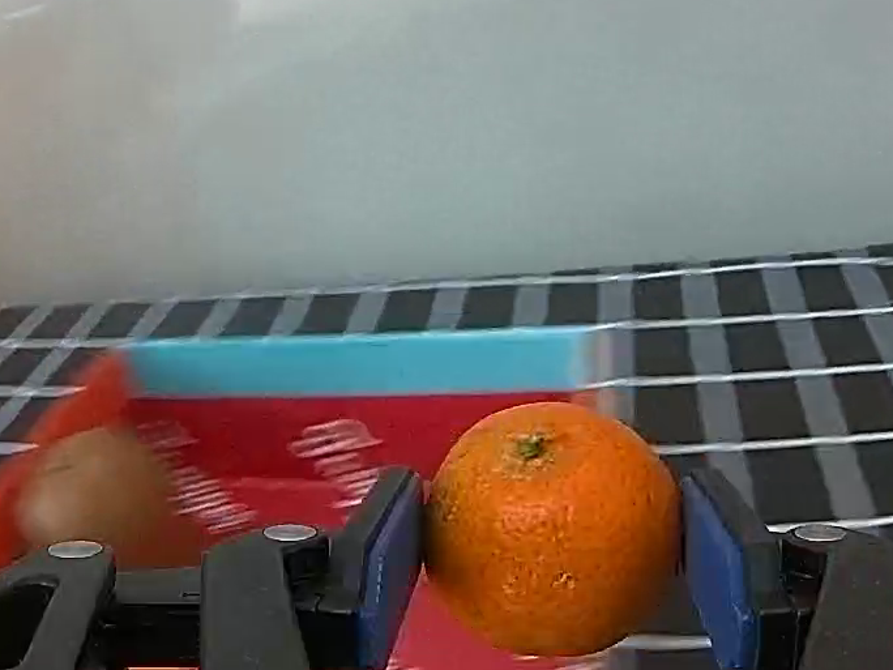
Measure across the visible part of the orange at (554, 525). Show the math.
Real span: about 3.8 cm
Opposite edges: (554, 401), (554, 657)
Apparent span = 657 - 401 = 256 px
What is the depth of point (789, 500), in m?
0.308
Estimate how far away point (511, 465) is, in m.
0.134
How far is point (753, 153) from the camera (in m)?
0.493
